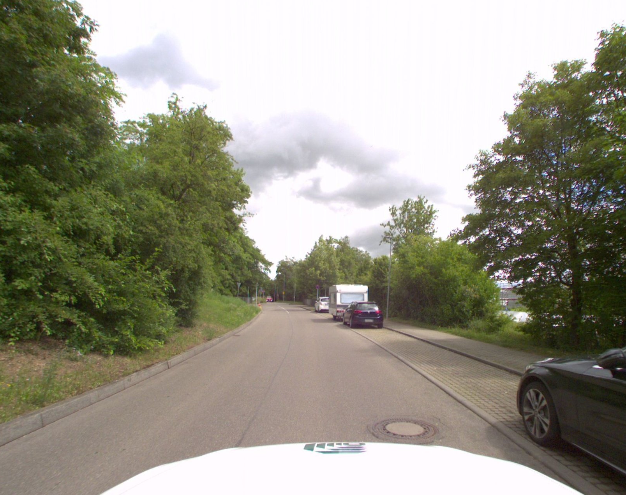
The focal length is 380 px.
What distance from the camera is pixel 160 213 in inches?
376

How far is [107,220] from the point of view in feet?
27.8

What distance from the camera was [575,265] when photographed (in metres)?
10.7

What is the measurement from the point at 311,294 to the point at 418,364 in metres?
61.7

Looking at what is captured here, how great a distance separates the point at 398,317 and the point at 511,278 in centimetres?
1465

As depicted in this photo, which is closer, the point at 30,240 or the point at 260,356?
the point at 30,240

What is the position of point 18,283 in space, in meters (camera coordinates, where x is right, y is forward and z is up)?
(-5.00, 6.64, -0.63)

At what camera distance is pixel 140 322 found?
8781 mm

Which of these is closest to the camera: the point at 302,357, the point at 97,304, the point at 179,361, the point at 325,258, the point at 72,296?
the point at 72,296

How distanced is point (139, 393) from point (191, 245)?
6.23 meters

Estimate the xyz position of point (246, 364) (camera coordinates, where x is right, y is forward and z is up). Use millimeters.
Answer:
(-1614, 9119, -2859)

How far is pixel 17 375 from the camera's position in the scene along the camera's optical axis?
5.73 metres

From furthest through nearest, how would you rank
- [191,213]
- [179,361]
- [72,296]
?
[191,213], [179,361], [72,296]

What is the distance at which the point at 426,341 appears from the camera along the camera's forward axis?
531 inches

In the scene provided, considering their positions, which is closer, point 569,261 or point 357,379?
point 357,379

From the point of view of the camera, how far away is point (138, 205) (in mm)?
9504

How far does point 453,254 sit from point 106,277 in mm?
15775

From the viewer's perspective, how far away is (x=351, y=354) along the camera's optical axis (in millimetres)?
10480

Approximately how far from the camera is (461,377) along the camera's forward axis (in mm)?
6886

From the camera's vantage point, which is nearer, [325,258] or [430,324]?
[430,324]

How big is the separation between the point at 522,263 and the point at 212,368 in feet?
30.6

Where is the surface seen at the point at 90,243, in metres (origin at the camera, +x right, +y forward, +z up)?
(-4.70, 8.36, 0.04)

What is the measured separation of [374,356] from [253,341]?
5.76 meters
